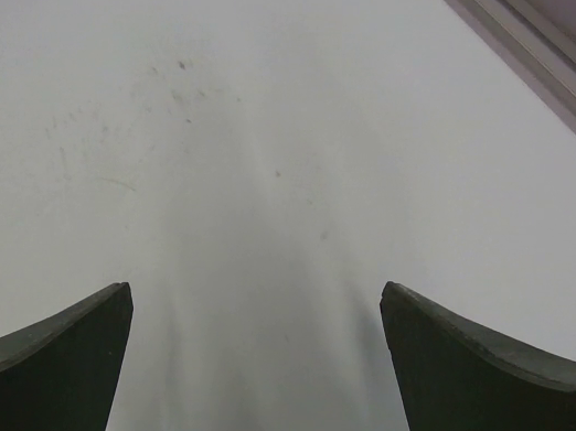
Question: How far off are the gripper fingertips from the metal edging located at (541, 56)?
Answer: roughly 22.4 cm

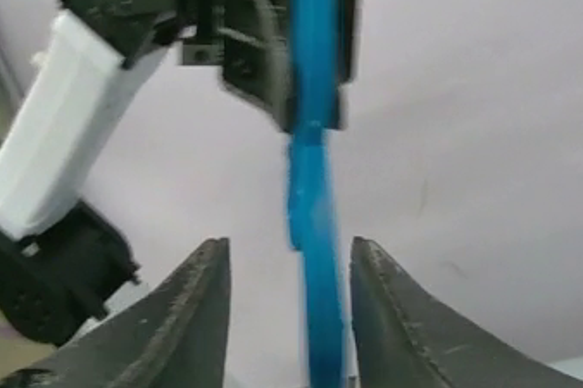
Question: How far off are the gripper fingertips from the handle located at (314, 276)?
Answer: roughly 1.8 cm

